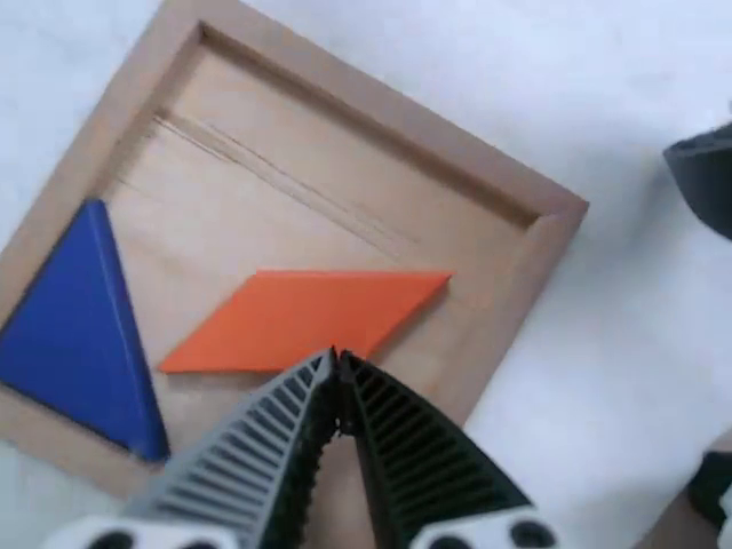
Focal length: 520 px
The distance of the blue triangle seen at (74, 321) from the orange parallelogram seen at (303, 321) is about 5.7 centimeters.
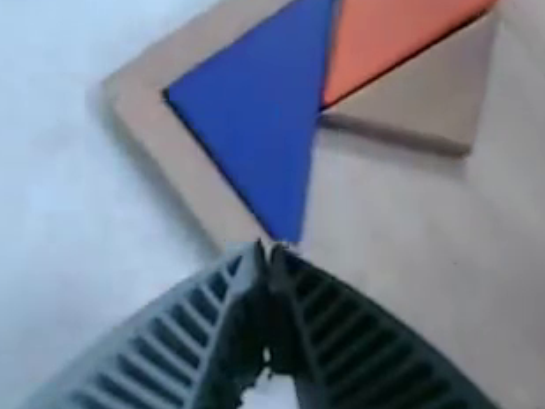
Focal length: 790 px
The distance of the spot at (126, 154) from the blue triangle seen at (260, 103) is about 3.2 centimeters.
